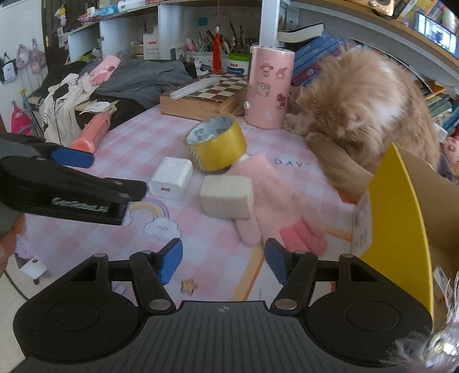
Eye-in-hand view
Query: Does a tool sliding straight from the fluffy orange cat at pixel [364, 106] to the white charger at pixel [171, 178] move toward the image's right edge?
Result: No.
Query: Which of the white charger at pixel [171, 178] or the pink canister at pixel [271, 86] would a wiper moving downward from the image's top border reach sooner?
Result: The pink canister.
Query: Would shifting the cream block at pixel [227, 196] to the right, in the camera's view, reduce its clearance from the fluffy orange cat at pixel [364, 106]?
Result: Yes.
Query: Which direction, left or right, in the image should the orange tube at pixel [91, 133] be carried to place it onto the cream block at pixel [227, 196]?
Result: Right.
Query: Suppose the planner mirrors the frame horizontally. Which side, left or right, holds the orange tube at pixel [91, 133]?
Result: Right.
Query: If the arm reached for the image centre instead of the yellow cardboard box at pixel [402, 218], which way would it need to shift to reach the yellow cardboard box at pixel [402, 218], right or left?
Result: Right.
